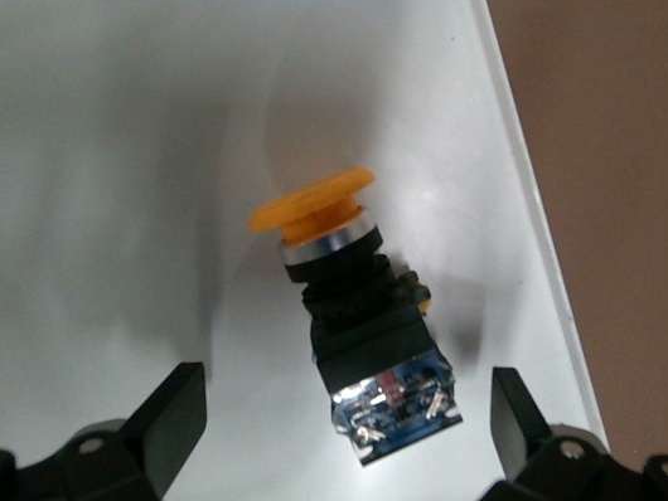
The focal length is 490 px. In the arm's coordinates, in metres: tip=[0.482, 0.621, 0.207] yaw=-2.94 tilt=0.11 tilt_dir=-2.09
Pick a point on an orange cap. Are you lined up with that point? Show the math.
Orange cap: at (319, 208)
Where the gripper would land: (352, 378)
Gap right in the picture: about -0.008 m
Gap up in the picture: about 0.059 m
Picture right, in the arm's axes = (cos(yaw), sin(yaw)) = (cos(-2.94), sin(-2.94)) = (-0.980, -0.200)
Picture up, in the arm's axes = (-sin(yaw), cos(yaw)) = (0.200, -0.980)
Move = gap right * picture right + gap up * picture up = -0.008 * (-0.980, -0.200) + 0.059 * (0.200, -0.980) = (0.020, -0.056) m
New position = tip + move = (0.482, 0.621) + (0.020, -0.056) = (0.502, 0.565) m
Distance to move = sqrt(0.020^2 + (-0.056)^2) = 0.059 m
Lined up (within 0.02 m)? 0.059 >= 0.02, so no
